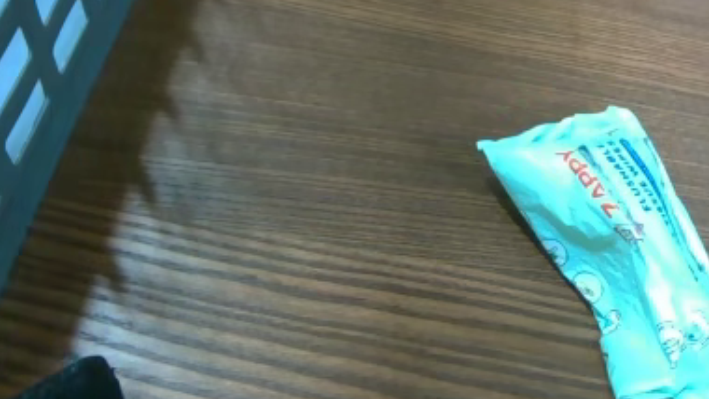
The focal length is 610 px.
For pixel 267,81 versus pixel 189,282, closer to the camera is pixel 189,282.
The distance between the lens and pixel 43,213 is 24.4 cm.
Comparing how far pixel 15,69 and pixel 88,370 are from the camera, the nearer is pixel 88,370.
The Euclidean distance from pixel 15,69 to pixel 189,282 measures 9.1 cm.
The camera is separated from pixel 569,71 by 29.4 cm.
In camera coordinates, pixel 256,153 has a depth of 26.2 cm.
